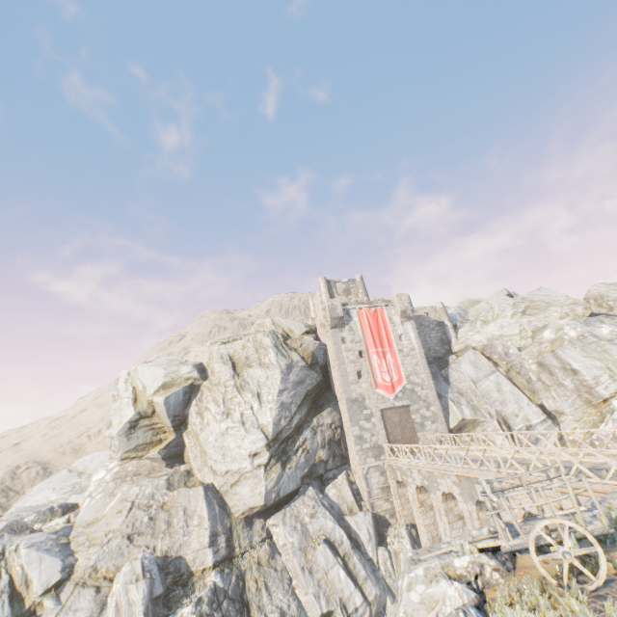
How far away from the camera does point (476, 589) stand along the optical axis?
632cm

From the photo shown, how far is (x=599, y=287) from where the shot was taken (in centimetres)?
3002

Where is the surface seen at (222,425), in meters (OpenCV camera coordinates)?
(-6.95, 9.43, 24.84)

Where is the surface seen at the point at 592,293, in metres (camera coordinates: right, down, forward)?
(27.97, -1.47, 30.39)

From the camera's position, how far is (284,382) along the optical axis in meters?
26.4

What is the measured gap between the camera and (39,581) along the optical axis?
1714 centimetres

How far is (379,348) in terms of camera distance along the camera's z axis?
29.3 meters

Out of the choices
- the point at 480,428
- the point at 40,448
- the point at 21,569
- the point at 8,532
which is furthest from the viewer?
the point at 40,448

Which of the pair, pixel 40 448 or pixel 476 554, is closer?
pixel 476 554

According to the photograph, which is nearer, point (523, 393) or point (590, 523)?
point (590, 523)

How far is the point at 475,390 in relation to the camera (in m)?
29.9

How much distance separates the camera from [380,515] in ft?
78.8

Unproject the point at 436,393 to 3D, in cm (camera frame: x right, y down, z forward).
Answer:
(1199, 801, 2895)

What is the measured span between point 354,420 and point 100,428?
44483 mm

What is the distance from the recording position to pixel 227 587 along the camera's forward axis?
18219 mm

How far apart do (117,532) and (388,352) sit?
80.1ft

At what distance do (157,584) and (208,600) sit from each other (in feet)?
9.74

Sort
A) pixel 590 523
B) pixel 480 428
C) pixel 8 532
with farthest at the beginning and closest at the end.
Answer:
pixel 480 428, pixel 8 532, pixel 590 523

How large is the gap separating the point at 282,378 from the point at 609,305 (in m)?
30.6

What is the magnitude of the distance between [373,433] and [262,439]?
950 centimetres

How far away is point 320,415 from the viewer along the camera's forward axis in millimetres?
27312

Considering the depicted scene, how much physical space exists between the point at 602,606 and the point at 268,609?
19327 millimetres

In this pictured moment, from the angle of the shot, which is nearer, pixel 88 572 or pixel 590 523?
pixel 590 523
